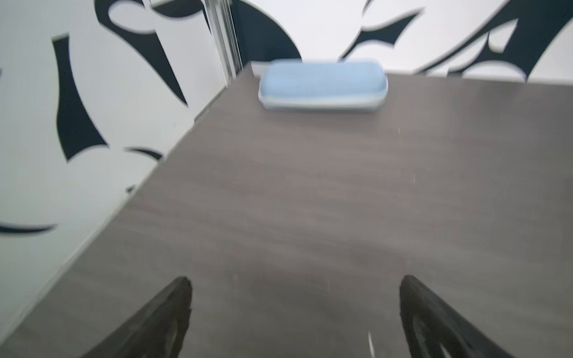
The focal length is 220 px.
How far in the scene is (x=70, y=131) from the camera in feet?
0.735

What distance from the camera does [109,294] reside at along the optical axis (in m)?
0.165

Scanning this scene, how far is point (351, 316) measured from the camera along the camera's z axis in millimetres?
142

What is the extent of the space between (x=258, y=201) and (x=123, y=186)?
0.204 metres

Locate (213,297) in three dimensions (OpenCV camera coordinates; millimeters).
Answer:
(-52, 78, 156)

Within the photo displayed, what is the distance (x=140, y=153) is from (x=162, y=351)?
0.287 meters

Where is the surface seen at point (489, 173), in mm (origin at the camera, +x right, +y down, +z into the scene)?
(198, -5, 207)

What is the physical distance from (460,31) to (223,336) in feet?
1.605

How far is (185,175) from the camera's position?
241 mm

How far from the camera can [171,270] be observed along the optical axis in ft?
0.564

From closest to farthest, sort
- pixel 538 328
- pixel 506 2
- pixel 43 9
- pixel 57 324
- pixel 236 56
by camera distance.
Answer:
pixel 538 328 → pixel 57 324 → pixel 43 9 → pixel 506 2 → pixel 236 56

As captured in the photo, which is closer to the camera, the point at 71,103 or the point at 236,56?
the point at 71,103

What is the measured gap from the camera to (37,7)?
7.37 inches

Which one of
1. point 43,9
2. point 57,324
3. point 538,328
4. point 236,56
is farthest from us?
point 236,56

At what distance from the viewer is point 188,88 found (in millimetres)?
363

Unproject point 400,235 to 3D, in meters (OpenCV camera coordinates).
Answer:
(0.092, 0.042, 0.175)

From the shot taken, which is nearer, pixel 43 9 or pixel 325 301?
pixel 325 301

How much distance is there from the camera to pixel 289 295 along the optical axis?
0.153m

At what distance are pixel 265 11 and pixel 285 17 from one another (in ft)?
0.133

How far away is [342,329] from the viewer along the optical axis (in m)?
0.139

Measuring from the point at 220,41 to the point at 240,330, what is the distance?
0.441 metres

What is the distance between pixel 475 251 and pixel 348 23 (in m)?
0.369

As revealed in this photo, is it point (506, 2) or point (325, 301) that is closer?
point (325, 301)
